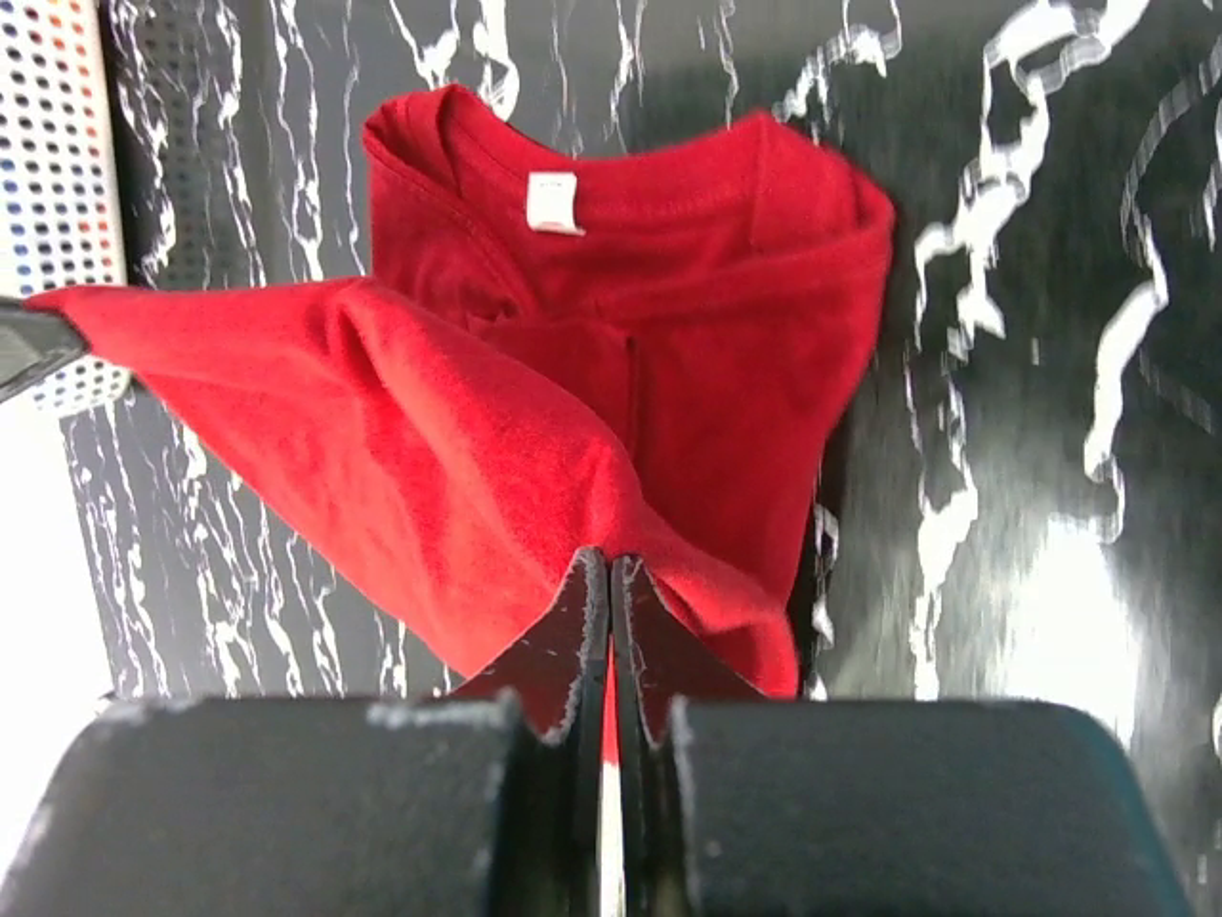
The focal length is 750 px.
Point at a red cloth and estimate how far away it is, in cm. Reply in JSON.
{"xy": [499, 405], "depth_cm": 18.1}
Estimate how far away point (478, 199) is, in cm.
30.0
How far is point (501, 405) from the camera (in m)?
0.18
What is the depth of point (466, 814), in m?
0.03
